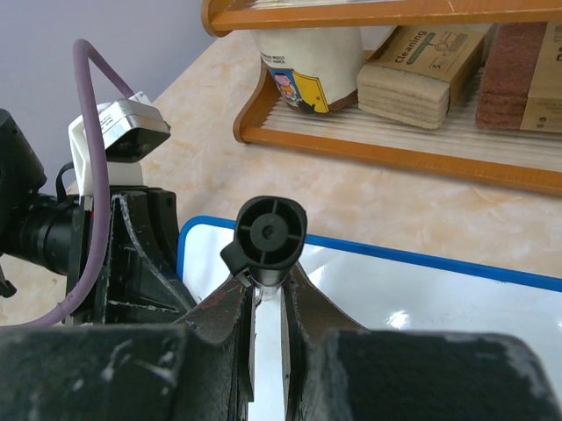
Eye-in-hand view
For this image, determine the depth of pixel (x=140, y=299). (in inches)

Pixel (x=140, y=299) sits about 9 inches away.

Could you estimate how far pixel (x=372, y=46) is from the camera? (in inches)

16 inches.

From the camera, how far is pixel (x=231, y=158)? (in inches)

It's 19 inches away.

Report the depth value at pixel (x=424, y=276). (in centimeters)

Estimated at 18 centimeters.

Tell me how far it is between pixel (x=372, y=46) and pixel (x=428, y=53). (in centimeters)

Somewhere around 7 centimeters.

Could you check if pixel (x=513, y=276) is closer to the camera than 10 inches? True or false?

True.

